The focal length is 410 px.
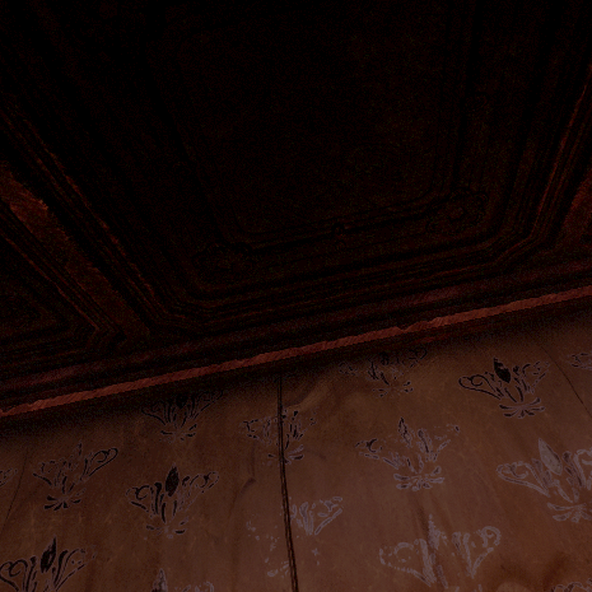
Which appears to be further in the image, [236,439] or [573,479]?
[236,439]

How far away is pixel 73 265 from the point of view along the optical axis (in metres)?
1.45

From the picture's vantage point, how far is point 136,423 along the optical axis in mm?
1843

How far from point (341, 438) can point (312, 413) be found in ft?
0.51

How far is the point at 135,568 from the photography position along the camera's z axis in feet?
5.03

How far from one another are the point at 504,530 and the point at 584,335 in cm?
85

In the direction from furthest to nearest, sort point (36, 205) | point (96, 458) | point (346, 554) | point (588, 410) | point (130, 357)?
point (130, 357) > point (96, 458) > point (588, 410) > point (346, 554) > point (36, 205)

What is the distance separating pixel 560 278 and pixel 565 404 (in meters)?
0.55

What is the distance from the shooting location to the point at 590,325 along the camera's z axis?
1735mm

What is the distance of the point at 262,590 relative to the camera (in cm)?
143

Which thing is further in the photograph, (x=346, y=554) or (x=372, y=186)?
(x=346, y=554)

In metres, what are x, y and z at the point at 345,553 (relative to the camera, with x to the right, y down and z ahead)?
(0.16, 0.84, 1.45)

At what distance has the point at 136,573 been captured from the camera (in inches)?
60.0

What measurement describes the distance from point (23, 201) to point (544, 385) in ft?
6.38

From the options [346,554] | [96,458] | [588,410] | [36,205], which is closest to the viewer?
[36,205]

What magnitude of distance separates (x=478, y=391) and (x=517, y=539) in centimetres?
48

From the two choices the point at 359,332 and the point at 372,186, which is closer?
the point at 372,186

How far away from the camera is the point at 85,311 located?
5.44ft

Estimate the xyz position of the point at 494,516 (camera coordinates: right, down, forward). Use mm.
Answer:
(656, 715, 1429)

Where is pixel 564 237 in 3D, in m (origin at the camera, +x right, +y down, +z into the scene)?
(1.12, -0.25, 1.68)

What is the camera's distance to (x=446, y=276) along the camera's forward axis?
1.79m

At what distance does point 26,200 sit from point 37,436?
1.18 meters

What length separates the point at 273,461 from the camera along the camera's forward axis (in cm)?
165
